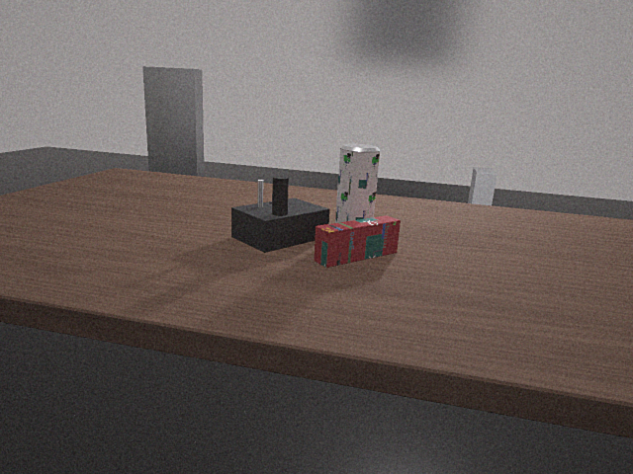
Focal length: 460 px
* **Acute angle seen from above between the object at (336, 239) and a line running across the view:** 35 deg
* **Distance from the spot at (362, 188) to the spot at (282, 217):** 0.113 metres
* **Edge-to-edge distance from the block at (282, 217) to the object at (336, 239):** 0.058 metres
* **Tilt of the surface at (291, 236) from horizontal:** 90 deg
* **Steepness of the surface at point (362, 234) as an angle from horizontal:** 90 deg
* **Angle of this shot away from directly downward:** 72 deg
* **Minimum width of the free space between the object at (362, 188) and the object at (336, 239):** 0.015 metres
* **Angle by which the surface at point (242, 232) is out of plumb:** 0 deg
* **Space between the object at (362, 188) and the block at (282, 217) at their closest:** 0.009 metres
